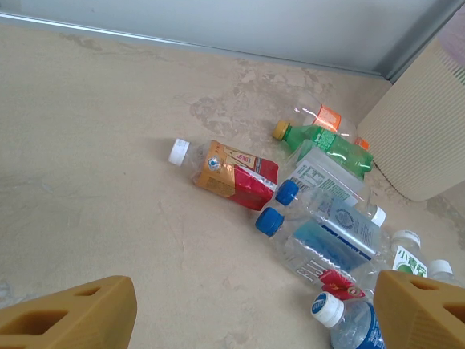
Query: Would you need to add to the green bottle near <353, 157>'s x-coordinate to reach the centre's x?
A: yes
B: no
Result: B
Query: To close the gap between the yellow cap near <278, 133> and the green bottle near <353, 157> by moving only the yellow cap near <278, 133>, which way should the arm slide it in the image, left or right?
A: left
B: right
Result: B
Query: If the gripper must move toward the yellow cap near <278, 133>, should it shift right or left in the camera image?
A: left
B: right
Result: B
